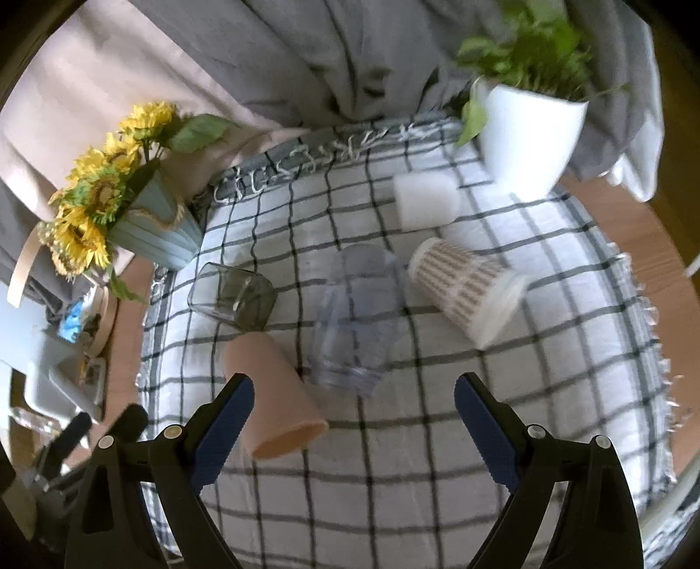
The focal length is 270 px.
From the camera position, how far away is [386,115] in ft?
1.182

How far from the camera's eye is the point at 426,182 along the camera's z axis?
252 millimetres

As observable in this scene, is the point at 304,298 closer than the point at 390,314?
No

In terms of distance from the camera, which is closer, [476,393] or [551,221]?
[476,393]

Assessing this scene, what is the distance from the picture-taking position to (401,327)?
25.8 cm

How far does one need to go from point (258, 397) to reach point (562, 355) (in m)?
0.277

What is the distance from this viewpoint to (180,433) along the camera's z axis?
68 mm

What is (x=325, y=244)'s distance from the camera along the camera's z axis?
0.331m

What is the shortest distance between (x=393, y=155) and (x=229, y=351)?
357mm

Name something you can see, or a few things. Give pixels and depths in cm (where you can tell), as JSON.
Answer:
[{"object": "clear plastic cup", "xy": [354, 319]}, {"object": "green plant", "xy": [525, 131], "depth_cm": 19.6}, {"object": "smoky grey glass", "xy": [231, 295]}, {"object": "white cup", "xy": [426, 201], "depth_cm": 25.7}, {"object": "patterned paper cup", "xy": [468, 288], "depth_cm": 19.5}]

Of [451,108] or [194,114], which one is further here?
[451,108]

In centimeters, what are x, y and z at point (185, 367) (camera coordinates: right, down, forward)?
(-22.7, 8.9, 30.7)

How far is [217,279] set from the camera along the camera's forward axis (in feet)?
0.937

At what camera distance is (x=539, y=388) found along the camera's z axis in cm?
19.4

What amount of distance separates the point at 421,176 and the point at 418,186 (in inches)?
0.61

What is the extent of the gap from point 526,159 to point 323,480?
400 mm

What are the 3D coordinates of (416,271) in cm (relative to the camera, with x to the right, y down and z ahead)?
(5.7, -2.7, 23.6)

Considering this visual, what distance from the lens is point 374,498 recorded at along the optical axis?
0.192 metres
